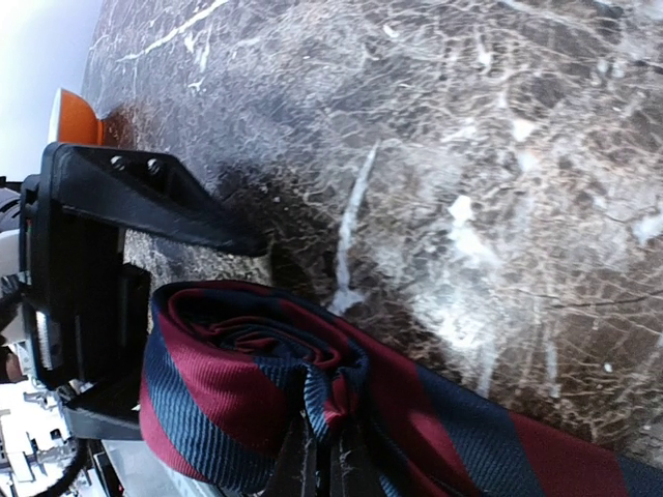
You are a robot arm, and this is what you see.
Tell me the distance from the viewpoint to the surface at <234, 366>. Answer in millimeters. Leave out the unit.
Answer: 76
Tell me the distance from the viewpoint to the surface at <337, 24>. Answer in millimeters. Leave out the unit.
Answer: 104
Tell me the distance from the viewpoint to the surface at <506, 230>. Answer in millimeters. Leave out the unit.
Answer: 75
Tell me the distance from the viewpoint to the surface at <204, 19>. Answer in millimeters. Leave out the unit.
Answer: 164
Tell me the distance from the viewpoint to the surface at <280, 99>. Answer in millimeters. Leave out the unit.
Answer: 124
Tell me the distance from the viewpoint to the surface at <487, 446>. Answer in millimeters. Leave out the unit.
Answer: 71
